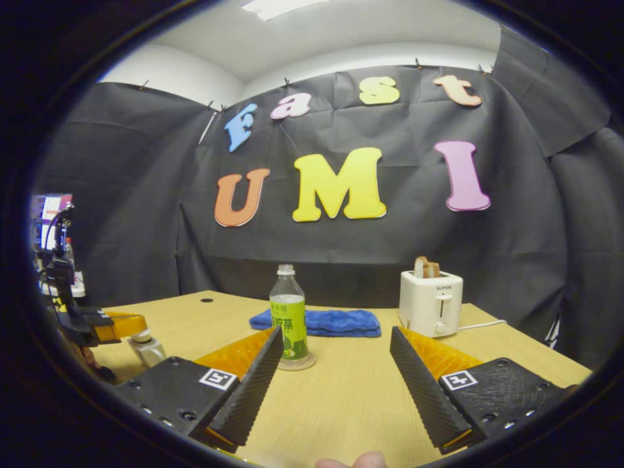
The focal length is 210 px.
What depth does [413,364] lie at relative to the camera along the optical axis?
0.269 feet

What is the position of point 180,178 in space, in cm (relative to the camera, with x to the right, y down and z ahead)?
(-92.4, -43.2, 118.6)

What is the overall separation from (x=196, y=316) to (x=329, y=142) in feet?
3.045

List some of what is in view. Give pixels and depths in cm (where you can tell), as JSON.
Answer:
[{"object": "round coaster", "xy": [298, 364], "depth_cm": 31.7}, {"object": "small whitish vessel", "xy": [147, 347]}, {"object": "folded blue towel", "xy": [324, 322], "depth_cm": 49.8}, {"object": "water bottle", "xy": [288, 320]}, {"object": "white toaster", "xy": [430, 303], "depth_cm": 37.1}]

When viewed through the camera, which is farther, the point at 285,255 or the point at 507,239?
the point at 285,255

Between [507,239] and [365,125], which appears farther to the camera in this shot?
[365,125]

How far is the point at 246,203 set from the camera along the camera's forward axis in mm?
959

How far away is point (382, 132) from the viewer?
0.744 meters

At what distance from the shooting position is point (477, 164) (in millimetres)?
522

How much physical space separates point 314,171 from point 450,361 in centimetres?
84.9

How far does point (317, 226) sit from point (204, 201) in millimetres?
769

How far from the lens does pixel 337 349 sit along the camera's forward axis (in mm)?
394

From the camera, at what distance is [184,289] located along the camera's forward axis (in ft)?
3.611

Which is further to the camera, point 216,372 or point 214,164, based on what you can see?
point 214,164

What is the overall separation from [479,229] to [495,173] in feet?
0.811

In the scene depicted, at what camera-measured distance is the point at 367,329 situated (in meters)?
0.451

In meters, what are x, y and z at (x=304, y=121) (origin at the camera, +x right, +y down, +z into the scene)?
(-0.058, -0.652, 0.932)

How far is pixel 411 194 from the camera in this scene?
641mm
